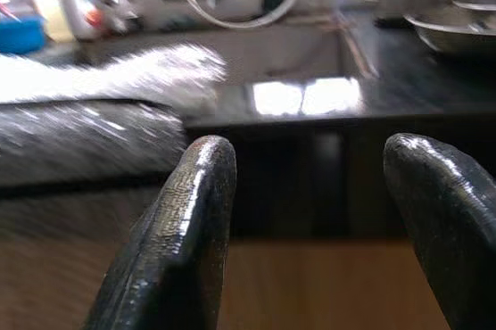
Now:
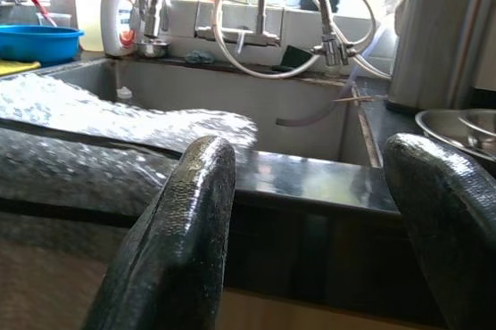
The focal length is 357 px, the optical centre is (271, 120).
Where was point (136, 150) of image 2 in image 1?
[91, 105]
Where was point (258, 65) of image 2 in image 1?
[236, 17]
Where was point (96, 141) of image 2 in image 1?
[47, 105]
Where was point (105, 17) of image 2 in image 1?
out of view
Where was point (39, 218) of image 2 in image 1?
[6, 203]
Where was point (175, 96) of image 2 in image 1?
hidden
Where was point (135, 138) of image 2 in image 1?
[89, 94]
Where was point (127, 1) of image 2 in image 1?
out of view
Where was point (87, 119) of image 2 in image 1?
[36, 85]
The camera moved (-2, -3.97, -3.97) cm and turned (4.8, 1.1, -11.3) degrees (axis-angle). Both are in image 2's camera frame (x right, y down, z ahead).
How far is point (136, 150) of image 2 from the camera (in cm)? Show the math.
In image 1: (91, 105)
Lens distortion: small
Without the rotation = (91, 105) rotated by (-4.8, -1.1, 11.3) degrees = (87, 99)
Parallax in y = 99 - 150 = -51 px
Pixels from centre = 99 - 120 = -21 px
Depth = (focal length · move down - pixels from centre · move ahead) / parallax = (357 · (-3.97) - (-21) · (-3.97)) / (-51) = (-1417.29 - 83.37) / (-51) = -1500.66 / (-51) = 29.4 cm
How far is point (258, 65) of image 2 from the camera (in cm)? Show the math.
In image 1: (236, 17)
Lens distortion: small
Without the rotation = (236, 17) rotated by (-4.8, -1.1, 11.3) degrees = (247, 43)
Parallax in y = 43 - 65 = -22 px
Pixels from centre = 43 - 120 = -77 px
Depth = (focal length · move down - pixels from centre · move ahead) / parallax = (357 · (-3.97) - (-77) · (-3.97)) / (-22) = (-1417.29 - 305.69) / (-22) = -1722.98 / (-22) = 78.3 cm
